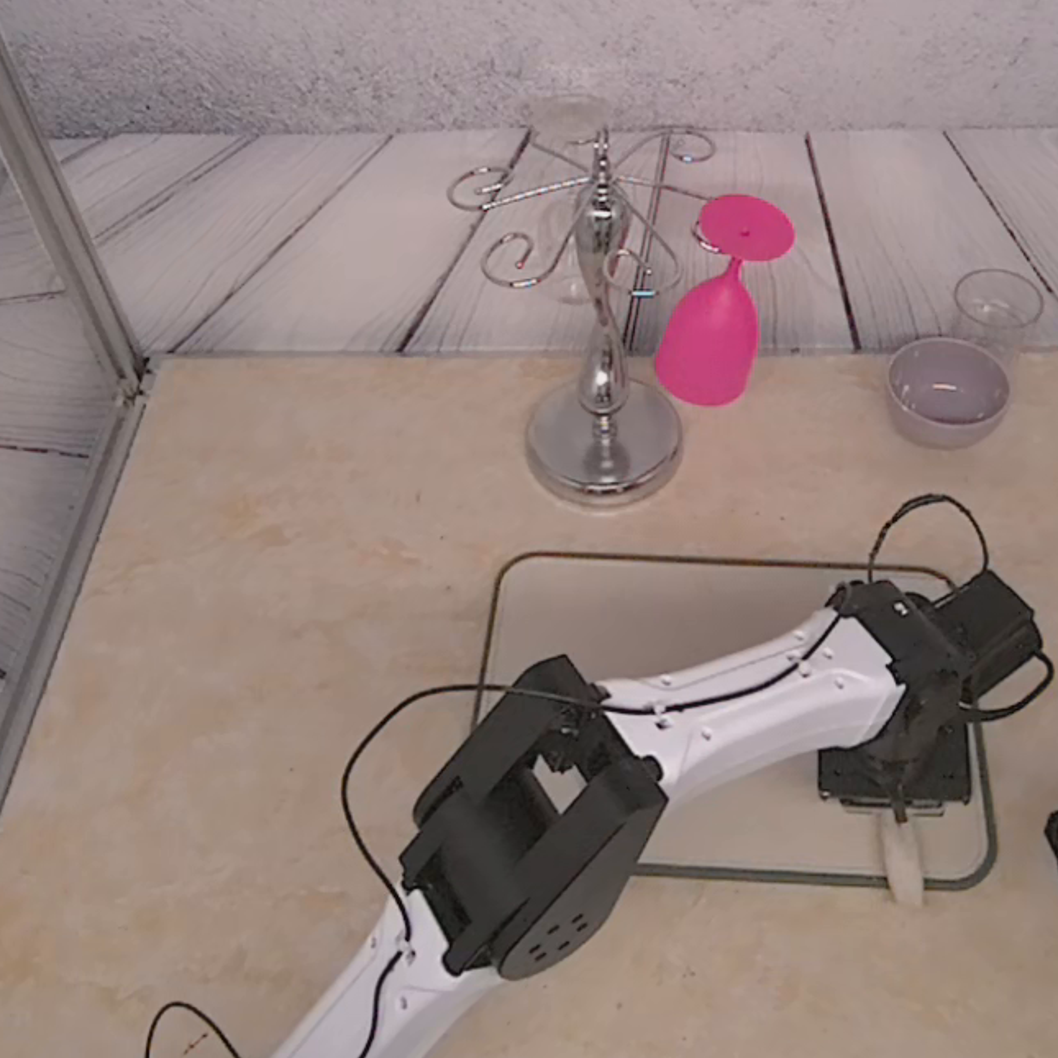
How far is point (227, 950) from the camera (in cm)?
86.7
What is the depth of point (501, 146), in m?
1.092
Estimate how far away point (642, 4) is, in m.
0.997
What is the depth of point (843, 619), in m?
0.684
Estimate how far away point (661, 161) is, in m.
1.107
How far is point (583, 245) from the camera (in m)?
0.967
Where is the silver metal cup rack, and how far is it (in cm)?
(609, 437), 115.2 cm
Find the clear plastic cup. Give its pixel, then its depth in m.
(1001, 305), 1.217 m
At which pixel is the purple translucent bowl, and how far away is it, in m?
(945, 391), 1.167 m
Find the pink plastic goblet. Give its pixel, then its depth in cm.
(707, 353), 103.5 cm
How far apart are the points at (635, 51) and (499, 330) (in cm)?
33.8
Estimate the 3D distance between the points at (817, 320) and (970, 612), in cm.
53.3
